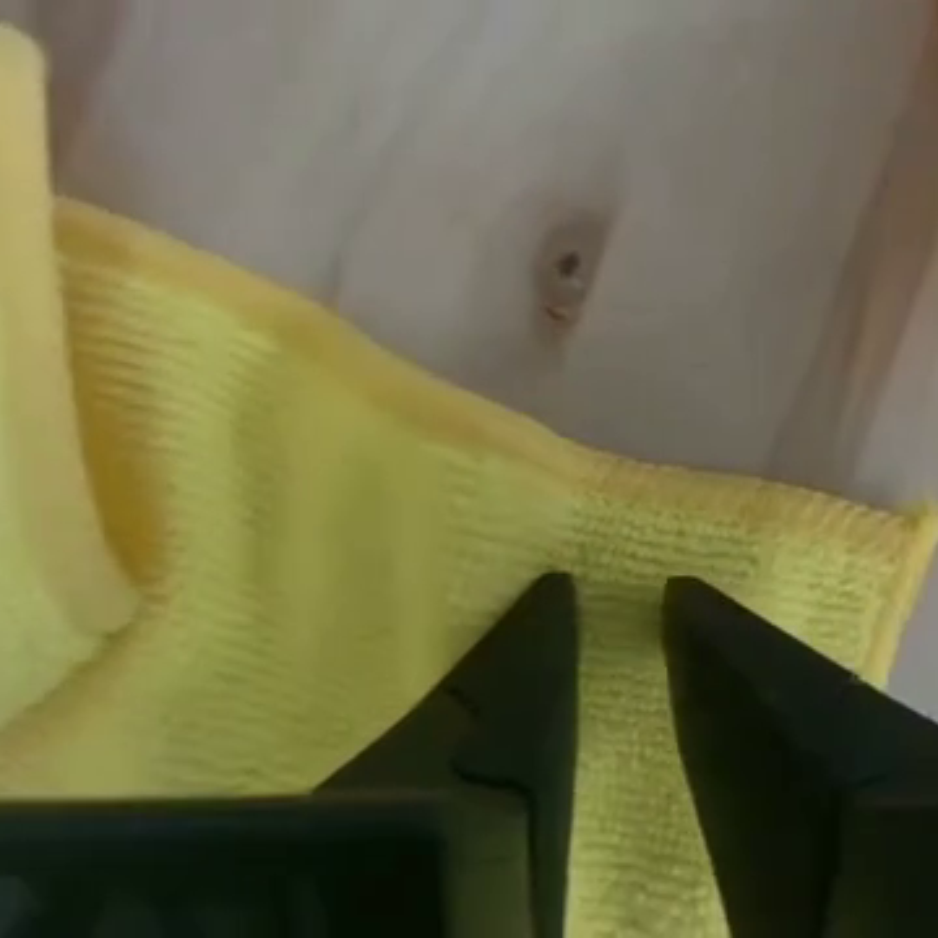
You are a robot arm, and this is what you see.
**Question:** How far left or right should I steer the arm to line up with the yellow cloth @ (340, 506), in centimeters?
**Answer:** 3.6 cm to the left, approximately.

